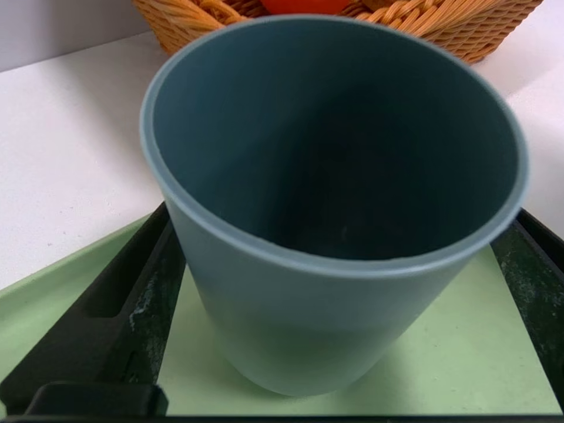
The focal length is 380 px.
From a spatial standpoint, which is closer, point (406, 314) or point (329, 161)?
point (406, 314)

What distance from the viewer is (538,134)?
240mm

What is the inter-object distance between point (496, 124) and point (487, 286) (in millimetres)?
118

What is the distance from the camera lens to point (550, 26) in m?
0.337

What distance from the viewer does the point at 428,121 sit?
94 millimetres

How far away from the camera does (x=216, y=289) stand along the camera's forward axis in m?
0.072

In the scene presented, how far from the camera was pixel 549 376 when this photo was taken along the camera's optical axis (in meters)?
0.082

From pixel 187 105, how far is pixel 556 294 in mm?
91

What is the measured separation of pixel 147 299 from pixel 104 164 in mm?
147

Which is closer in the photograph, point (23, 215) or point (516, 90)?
point (23, 215)

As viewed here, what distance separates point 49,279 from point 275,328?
0.125 meters

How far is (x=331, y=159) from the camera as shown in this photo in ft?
0.390

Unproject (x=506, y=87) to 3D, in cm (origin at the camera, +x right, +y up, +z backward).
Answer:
(16.8, 9.3, -27.1)

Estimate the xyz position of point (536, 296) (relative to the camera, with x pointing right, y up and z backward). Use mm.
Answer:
(61, -21, -86)

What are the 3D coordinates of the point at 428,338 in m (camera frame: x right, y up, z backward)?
(0.061, -0.053, -0.152)

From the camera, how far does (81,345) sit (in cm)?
7.0

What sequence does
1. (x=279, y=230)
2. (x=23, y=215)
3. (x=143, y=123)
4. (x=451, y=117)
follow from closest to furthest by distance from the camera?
(x=143, y=123), (x=451, y=117), (x=279, y=230), (x=23, y=215)

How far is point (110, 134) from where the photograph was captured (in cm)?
22.1

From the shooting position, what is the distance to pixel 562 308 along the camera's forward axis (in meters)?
0.077

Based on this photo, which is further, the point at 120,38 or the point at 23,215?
the point at 120,38

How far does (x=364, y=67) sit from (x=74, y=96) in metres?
0.209

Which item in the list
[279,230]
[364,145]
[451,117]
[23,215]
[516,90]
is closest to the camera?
[451,117]

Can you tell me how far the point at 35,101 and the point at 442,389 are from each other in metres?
0.266
